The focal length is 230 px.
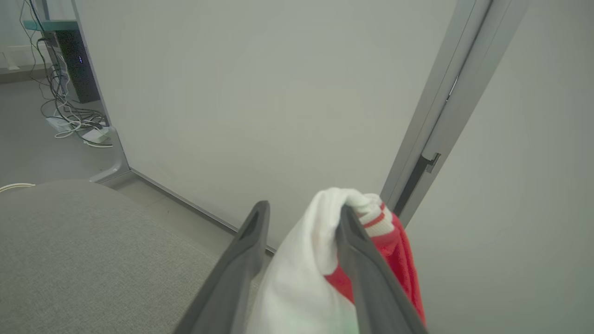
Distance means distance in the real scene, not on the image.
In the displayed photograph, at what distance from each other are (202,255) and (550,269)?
0.51m

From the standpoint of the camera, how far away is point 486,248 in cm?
36.0

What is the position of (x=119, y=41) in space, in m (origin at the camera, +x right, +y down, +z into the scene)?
(-0.488, -0.400, 0.618)

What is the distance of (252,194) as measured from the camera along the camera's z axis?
609 millimetres

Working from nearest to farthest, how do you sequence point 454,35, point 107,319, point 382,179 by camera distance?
point 107,319 → point 454,35 → point 382,179

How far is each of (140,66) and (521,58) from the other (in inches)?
31.44

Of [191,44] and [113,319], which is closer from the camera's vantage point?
[113,319]

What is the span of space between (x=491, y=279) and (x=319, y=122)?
0.40m

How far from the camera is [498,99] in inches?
10.93

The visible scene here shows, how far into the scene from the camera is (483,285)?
15.22 inches

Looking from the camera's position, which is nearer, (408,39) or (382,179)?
(408,39)

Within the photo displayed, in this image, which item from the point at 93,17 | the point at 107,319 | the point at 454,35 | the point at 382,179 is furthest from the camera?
the point at 93,17

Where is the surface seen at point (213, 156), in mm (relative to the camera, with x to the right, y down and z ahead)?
(-224, -78, 624)

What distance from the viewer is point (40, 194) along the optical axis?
14.36 inches

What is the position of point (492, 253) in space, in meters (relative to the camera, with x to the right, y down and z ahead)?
(0.315, 0.110, 0.358)

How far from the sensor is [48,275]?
0.801 feet

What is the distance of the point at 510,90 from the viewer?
0.27 m

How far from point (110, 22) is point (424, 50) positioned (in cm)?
79.2

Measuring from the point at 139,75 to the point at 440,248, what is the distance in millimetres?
848

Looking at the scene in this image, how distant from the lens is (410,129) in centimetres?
34.8

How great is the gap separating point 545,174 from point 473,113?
0.393ft

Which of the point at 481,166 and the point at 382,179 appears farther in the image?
the point at 382,179

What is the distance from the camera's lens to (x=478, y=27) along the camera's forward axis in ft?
0.85
